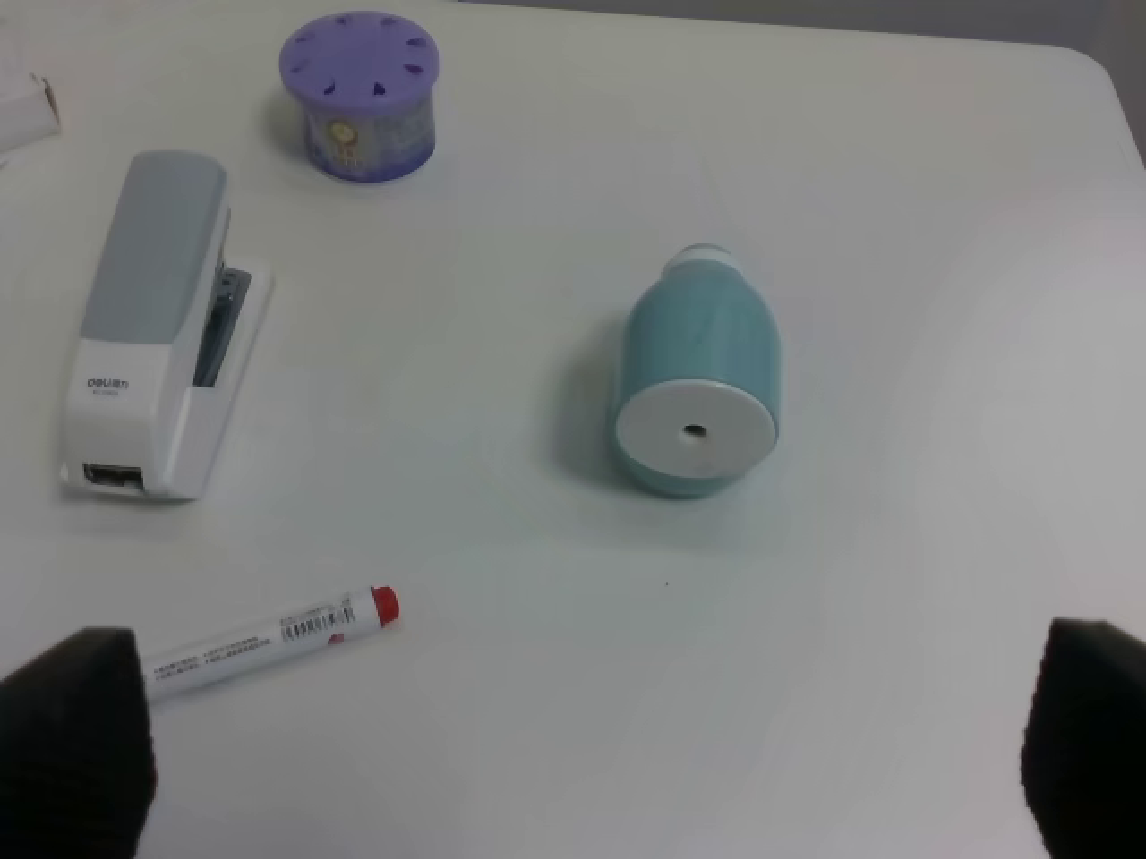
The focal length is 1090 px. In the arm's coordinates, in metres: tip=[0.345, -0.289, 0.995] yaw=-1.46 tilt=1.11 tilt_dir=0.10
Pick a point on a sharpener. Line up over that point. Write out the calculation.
Sharpener: at (697, 376)
Where the gripper would land: below the picture
Error right in the picture ≈ 0.050 m
Error up in the picture ≈ 0.201 m
Picture right, in the arm's axes = (cos(yaw), sin(yaw)) = (cos(-1.46), sin(-1.46)) = (0.111, -0.994)
Picture up, in the arm's axes = (-sin(yaw), cos(yaw)) = (0.994, 0.111)
Move = error right × picture right + error up × picture up = 0.050 × (0.111, -0.994) + 0.201 × (0.994, 0.111) = (0.205, -0.027) m
New position = tip + move = (0.345, -0.289) + (0.205, -0.027) = (0.550, -0.316) m
Distance to move = √(0.205² + (-0.027)²) = 0.207 m
Lined up before moving (within 0.02 m)? 0.207 ≥ 0.02, so no
